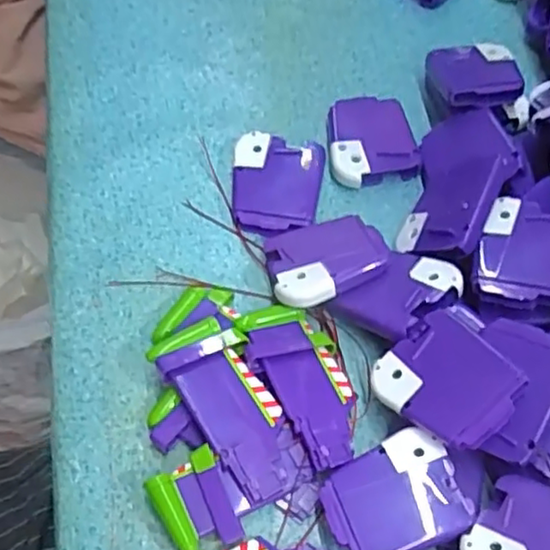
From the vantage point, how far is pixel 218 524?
0.284m

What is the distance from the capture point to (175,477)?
11.48 inches

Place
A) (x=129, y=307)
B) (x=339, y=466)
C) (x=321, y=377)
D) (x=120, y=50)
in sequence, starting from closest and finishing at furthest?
(x=339, y=466) < (x=321, y=377) < (x=129, y=307) < (x=120, y=50)

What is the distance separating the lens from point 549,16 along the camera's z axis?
443 millimetres

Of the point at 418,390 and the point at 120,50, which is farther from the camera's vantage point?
the point at 120,50

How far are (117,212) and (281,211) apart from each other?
0.302ft

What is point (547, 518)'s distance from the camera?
260mm

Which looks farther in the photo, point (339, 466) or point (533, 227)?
point (533, 227)

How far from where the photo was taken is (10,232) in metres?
0.848

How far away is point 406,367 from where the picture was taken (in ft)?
0.991

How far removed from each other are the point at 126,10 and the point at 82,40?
1.51 inches

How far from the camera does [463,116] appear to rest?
0.389m

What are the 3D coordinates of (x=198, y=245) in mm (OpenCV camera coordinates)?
(-42, -13, 372)

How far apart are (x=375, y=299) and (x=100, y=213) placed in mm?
162

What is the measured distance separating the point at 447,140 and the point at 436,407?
0.172m

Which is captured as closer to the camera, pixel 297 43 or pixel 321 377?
pixel 321 377

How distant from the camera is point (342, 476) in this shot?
0.284 metres

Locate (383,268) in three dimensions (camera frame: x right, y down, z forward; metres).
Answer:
(0.056, -0.001, 0.338)

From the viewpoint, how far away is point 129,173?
1.302 ft

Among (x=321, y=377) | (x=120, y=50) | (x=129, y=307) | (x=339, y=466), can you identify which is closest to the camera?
(x=339, y=466)

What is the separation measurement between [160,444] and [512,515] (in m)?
0.163

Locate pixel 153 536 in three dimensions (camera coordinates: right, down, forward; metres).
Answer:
(-0.055, 0.120, 0.287)

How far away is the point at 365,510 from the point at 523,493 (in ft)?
0.230
